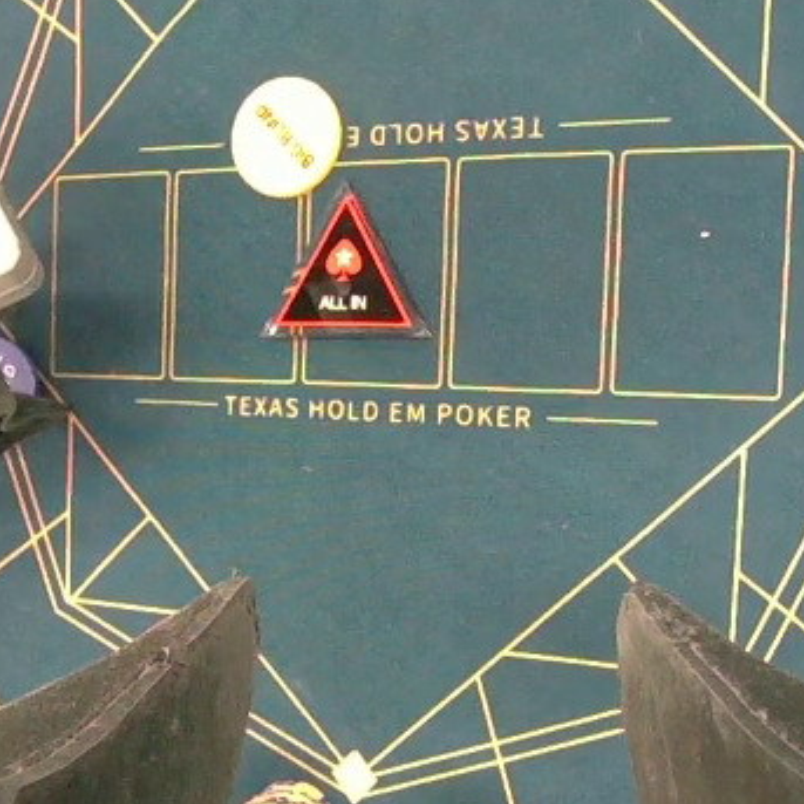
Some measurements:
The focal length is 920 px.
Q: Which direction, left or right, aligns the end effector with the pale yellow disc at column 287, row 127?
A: left
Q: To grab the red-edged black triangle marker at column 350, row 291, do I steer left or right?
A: left
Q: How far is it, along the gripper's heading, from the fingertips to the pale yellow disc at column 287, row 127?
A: 27.1 cm
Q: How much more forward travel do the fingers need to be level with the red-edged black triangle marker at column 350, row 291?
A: 21.2 cm
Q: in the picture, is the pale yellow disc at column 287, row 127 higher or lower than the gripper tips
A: higher
